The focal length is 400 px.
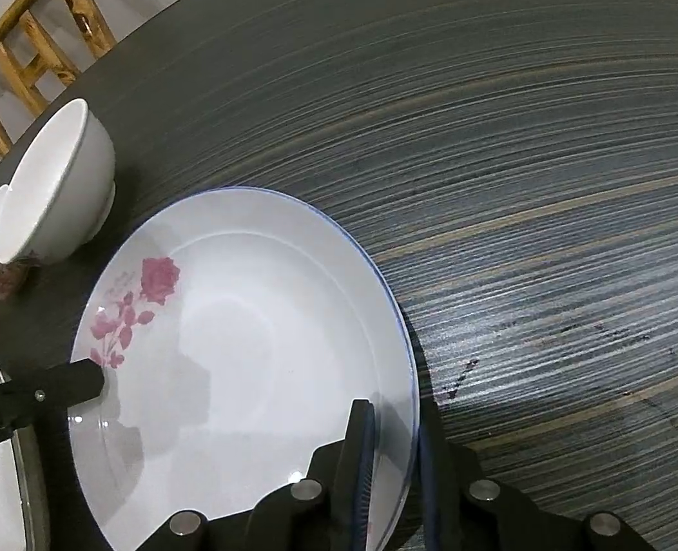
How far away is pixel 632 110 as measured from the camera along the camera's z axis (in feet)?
0.452

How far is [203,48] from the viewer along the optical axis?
0.273 meters

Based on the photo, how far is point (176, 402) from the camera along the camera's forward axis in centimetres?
16.0

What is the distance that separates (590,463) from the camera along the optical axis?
0.106 m

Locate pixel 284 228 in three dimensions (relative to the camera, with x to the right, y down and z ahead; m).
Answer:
(-0.020, -0.017, 0.144)

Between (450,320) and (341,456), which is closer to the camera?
(341,456)

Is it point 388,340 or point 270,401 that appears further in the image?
point 270,401

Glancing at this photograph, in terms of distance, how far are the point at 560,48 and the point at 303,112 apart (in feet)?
0.467

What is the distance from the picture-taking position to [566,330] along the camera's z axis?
124 millimetres

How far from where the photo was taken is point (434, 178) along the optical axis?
161 mm

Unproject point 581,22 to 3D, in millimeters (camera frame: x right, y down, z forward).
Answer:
(131, -152, 163)

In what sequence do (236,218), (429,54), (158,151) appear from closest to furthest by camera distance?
(236,218) → (429,54) → (158,151)

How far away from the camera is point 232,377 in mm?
153

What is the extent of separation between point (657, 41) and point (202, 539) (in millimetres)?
292

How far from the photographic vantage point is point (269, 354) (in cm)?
14.9

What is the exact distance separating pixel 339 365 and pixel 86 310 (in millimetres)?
132

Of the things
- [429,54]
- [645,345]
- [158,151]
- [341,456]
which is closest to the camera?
[341,456]

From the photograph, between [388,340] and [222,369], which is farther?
[222,369]

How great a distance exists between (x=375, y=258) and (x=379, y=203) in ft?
0.081

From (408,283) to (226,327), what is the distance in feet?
0.250

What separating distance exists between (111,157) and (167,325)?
0.391 ft

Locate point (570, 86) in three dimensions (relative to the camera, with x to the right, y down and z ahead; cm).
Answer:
(10.7, -9.5, 15.3)

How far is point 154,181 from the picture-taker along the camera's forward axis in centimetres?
23.2
